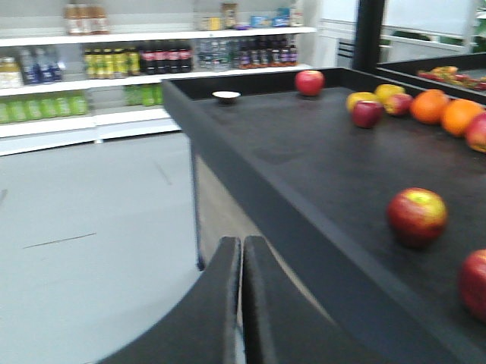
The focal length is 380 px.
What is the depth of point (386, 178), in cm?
77.3
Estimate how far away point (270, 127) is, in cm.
104.6
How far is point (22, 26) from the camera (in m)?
2.745
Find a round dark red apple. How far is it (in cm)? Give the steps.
Location: (473, 269)
Edge pixels: (471, 252), (471, 314)
Size in pixels = 314 - 252 = 62 px
Actual size: about 7.1 cm
Depth = focal length * actual size / size in pixels = 380 * 7.1 / 62 = 43.5 cm
